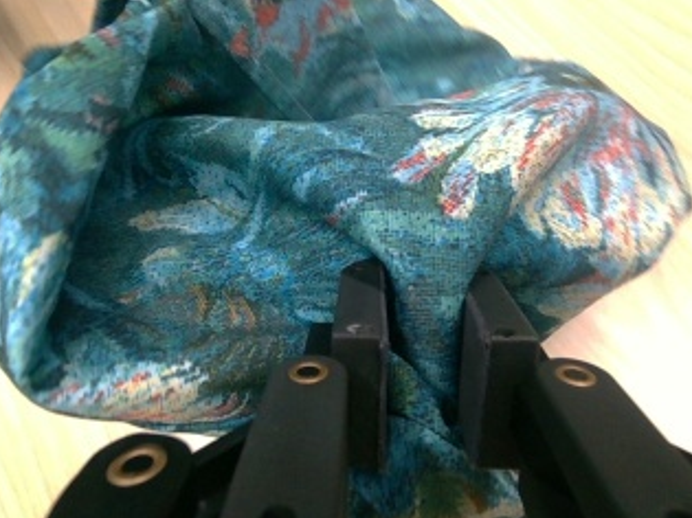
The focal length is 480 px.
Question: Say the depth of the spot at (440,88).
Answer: The spot at (440,88) sits about 201 mm away.

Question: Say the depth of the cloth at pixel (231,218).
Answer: The cloth at pixel (231,218) sits about 135 mm away.

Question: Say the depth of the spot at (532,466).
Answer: The spot at (532,466) sits about 66 mm away.

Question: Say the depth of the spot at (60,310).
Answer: The spot at (60,310) sits about 106 mm away.

